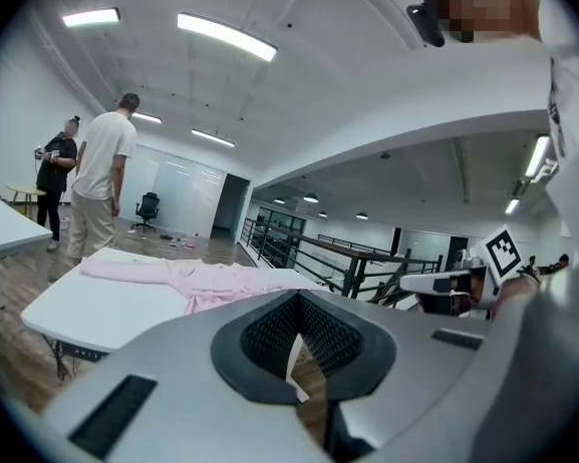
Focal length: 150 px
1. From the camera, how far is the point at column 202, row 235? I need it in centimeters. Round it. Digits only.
461
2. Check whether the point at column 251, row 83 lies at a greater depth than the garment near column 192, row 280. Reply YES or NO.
YES
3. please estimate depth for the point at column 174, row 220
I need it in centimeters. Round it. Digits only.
406
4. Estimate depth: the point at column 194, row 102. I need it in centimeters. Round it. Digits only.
287
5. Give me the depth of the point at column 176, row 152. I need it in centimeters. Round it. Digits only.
359
